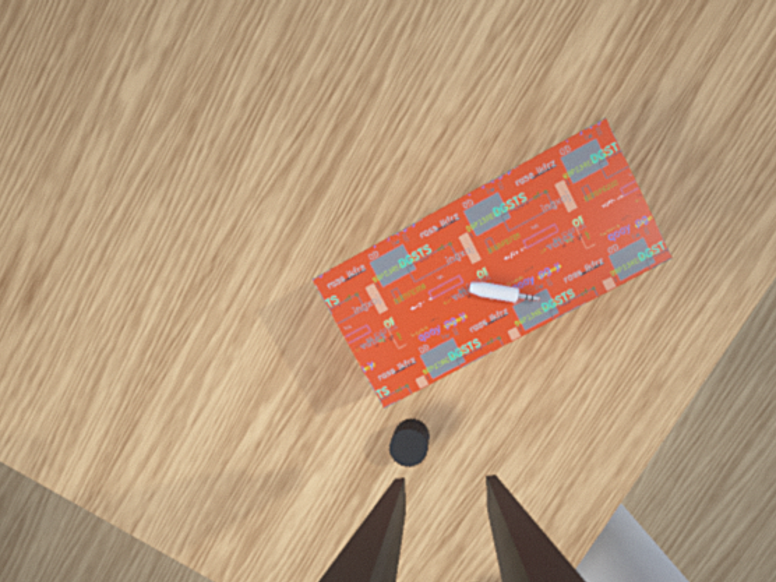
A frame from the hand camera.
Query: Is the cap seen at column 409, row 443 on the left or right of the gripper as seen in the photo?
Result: left
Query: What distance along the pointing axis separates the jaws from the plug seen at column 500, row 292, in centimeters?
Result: roughly 6.0 cm
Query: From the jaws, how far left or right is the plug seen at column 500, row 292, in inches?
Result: 1.3 in to the right
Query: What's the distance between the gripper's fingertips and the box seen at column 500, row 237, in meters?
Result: roughly 0.149 m
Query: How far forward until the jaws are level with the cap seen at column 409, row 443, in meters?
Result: roughly 0.118 m
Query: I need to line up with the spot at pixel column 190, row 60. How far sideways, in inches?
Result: 7.7 in to the left
